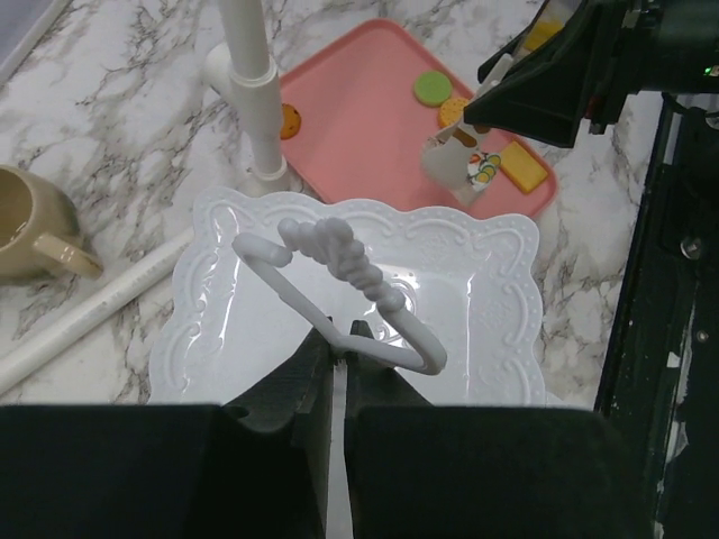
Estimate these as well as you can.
Give the depth of the point at (535, 209) relative to the camera. Reply in plain English.

The depth of the point at (535, 209) is 19.1 in.

Farther one, the point at (314, 106) or the point at (297, 451)? Reply in plain English.

Of the pair the point at (314, 106) and the point at (297, 451), the one farther out is the point at (314, 106).

how far away is the point at (52, 75) from the camera in this shot
Reply in plain English.

The photo places the point at (52, 75) at a depth of 19.2 in.

